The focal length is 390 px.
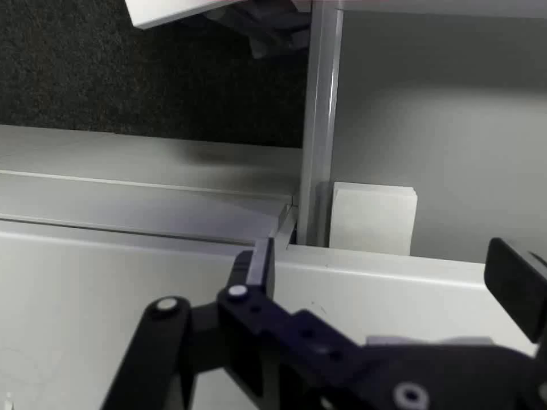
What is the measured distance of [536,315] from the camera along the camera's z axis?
0.122 metres

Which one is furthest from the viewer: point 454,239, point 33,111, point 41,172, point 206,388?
point 33,111

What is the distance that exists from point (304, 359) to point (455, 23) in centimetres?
50.3

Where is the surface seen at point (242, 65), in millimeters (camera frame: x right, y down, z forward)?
(-87, -405, 1139)

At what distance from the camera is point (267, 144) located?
1.193m

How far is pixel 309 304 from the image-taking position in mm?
391

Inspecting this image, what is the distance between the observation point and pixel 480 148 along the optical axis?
489mm

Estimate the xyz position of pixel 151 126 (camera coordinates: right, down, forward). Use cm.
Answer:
(-37.8, -24.8, 125.4)

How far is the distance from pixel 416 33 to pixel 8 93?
1.339 meters

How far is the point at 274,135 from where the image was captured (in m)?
1.179

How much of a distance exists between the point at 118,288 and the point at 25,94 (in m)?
1.167

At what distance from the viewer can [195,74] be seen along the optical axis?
1.175 m

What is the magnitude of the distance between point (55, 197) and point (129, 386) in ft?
1.905

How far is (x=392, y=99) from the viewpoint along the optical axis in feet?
1.618

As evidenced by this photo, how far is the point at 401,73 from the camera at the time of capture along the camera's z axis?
48.3cm

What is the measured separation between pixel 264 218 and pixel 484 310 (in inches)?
11.11

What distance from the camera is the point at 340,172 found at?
52.9 cm

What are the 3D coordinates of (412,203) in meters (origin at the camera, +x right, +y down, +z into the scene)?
(0.179, -0.003, 0.488)

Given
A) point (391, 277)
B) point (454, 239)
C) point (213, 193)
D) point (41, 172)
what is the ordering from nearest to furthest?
point (391, 277) → point (454, 239) → point (213, 193) → point (41, 172)

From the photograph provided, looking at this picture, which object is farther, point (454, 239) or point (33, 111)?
point (33, 111)

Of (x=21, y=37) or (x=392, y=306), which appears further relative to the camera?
(x=21, y=37)

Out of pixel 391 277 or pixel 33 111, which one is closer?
pixel 391 277

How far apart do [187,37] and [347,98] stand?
0.809m
